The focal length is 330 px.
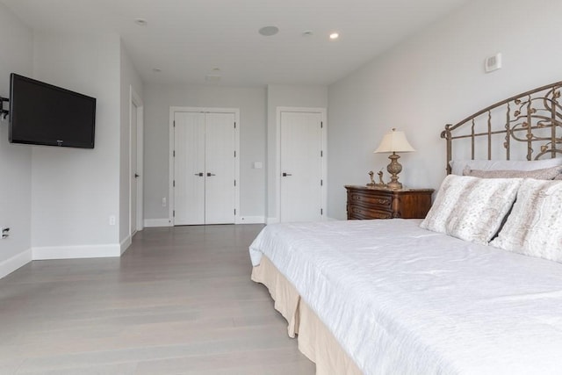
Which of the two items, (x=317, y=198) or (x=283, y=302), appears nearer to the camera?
(x=283, y=302)

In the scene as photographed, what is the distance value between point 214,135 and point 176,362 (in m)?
4.74

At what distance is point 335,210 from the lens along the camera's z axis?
5719 millimetres

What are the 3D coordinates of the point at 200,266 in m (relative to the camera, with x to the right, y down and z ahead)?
(-0.81, 0.80, 3.34)

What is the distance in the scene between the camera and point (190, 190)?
592cm

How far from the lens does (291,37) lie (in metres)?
3.74

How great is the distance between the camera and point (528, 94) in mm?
2320

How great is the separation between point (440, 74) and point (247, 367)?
311 centimetres

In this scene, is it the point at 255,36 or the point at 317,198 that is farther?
the point at 317,198

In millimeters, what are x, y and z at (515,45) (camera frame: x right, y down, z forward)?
(1768, -1075, 2510)

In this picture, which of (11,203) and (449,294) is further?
(11,203)

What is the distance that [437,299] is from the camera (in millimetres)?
999

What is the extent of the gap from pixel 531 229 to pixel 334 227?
1.12 metres

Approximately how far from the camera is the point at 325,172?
610 centimetres

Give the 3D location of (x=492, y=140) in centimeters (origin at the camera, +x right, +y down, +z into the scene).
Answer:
(171, -38, 269)

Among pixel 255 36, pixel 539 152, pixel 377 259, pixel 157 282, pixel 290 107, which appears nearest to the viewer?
pixel 377 259

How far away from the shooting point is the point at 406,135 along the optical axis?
3.81m

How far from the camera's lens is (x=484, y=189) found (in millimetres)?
1951

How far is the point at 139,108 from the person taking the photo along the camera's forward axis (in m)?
5.42

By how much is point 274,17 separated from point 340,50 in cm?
122

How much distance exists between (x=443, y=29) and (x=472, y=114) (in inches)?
38.2

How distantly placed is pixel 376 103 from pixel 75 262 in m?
4.04

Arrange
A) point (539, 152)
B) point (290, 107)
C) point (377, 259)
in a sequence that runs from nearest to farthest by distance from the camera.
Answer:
point (377, 259) → point (539, 152) → point (290, 107)
